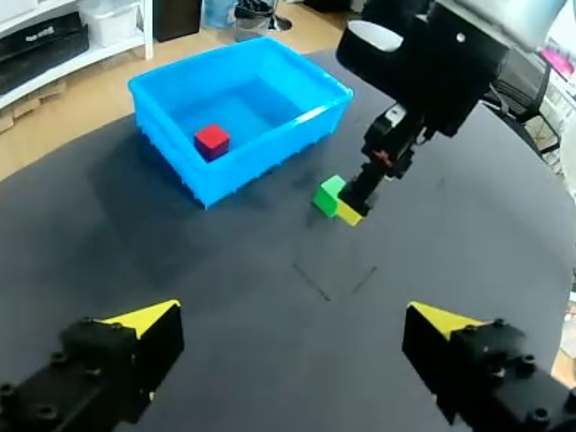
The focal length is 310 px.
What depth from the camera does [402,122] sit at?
19.0cm

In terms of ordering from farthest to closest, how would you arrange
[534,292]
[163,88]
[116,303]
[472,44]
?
[534,292] → [163,88] → [116,303] → [472,44]

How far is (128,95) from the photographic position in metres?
1.347

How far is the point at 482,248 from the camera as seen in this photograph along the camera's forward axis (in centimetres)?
37.0

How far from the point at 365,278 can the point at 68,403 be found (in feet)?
0.969

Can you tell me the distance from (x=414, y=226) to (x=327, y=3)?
2.845 metres

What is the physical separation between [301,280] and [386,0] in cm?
193.1

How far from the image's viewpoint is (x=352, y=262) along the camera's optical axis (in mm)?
317

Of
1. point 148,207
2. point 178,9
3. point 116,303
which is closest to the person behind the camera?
point 116,303

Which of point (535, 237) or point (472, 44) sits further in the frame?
point (535, 237)

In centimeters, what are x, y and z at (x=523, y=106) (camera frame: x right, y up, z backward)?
(144.0, 64.1, -138.3)

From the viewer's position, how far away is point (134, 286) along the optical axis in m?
0.253

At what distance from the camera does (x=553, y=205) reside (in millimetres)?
487

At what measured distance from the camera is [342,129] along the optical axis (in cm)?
42.8

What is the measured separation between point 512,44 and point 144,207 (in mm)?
343

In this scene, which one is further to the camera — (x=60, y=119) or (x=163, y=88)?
(x=60, y=119)

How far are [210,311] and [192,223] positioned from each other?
92 mm

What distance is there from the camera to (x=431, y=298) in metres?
0.313

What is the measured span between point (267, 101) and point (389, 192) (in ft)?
0.695

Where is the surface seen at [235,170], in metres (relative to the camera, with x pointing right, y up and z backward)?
(-0.051, 0.044, -0.294)

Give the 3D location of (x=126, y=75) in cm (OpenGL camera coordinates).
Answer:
(-90.9, 76.9, -142.4)

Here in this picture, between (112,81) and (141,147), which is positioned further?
(112,81)

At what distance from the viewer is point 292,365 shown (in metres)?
0.247
